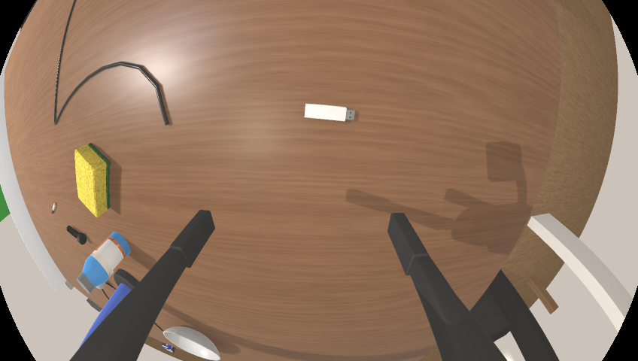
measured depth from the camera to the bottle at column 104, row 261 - 17 cm.
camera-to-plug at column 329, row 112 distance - 15 cm.
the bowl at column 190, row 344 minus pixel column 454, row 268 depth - 11 cm.
